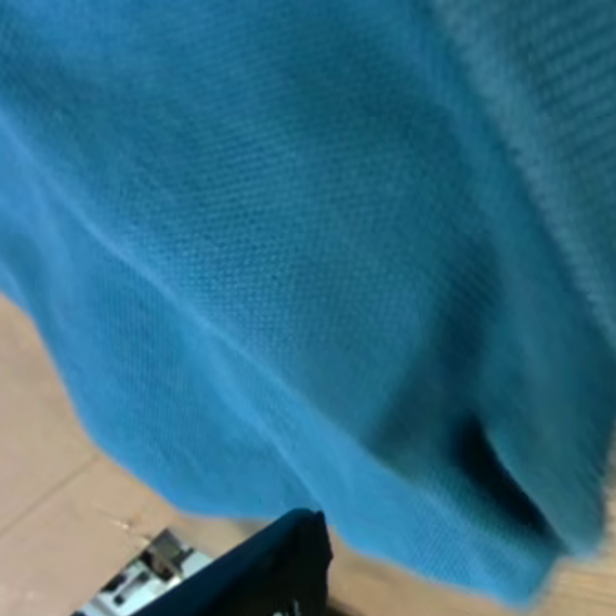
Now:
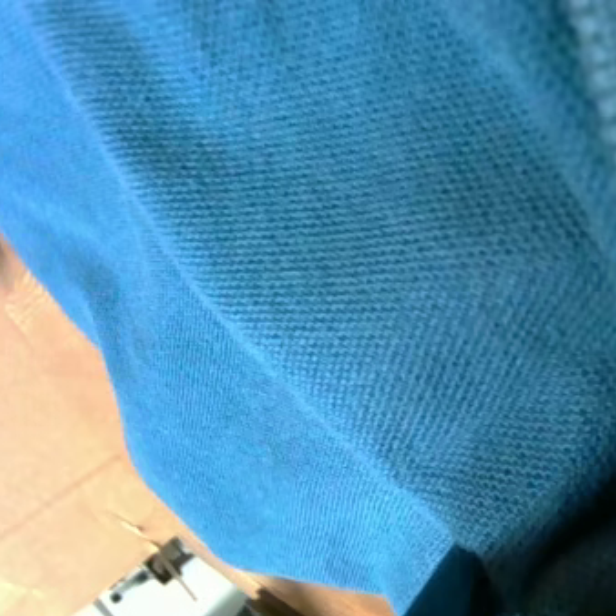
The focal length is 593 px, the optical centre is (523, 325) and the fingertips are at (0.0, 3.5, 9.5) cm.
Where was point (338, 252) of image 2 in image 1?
[202, 166]
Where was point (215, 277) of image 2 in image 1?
[97, 204]
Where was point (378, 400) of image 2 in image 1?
[260, 300]
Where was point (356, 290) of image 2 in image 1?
[226, 199]
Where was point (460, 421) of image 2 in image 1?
[339, 314]
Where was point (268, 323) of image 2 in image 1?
[152, 239]
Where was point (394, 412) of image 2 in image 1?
[276, 312]
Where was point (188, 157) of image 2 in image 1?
[52, 90]
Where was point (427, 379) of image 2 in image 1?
[299, 274]
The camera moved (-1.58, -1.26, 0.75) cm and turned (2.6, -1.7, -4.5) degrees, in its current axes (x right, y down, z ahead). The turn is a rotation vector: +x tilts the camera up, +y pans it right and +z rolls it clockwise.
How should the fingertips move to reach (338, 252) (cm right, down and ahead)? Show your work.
In image 1: (202, 166)
Lens distortion: small
With the camera's turn undone = (202, 166) rotated by (-2.6, 1.7, 4.5) degrees = (240, 173)
Disparity in x = 240 − 338 = -98 px
Pixels from centre = 240 − 523 = -283 px
Depth = (focal length × move right − pixels from centre × move ahead) / disparity = (593 × (-1.58) − (-283) × 0.75) / (-98) = (-936.94 − (-212.25)) / (-98) = -724.69 / (-98) = 7.4 cm
Right of the camera = (x − centre x) × depth / focal length = (338 − 523) × 7.4 / 593 = -2.3 cm
Down from the camera = (y − centre y) × depth / focal length = (252 − 325) × 7.4 / 593 = -0.9 cm
Offset = (right, down, depth) − fingertips = (-2.3, -0.9, 7.4) − (0.0, 3.5, 9.5) = (-2.3, -4.4, -2.1) cm
Between the fingers? no
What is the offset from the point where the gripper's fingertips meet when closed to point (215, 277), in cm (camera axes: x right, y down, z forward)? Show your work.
In image 1: (97, 204)
Lens distortion: small
With the camera's turn undone = (97, 204) rotated by (-2.6, 1.7, 4.5) degrees = (136, 203)
Disparity in x = 136 − 215 = -79 px
Pixels from centre = 136 − 523 = -387 px
Depth = (focal length × move right − pixels from centre × move ahead) / disparity = (593 × (-1.58) − (-387) × 0.75) / (-79) = (-936.94 − (-290.25)) / (-79) = -646.69 / (-79) = 8.2 cm
Right of the camera = (x − centre x) × depth / focal length = (215 − 523) × 8.2 / 593 = -4.3 cm
Down from the camera = (y − centre y) × depth / focal length = (277 − 325) × 8.2 / 593 = -0.7 cm
Offset = (right, down, depth) − fingertips = (-4.3, -0.7, 8.2) − (0.0, 3.5, 9.5) = (-4.3, -4.2, -1.3) cm
Between the fingers? no
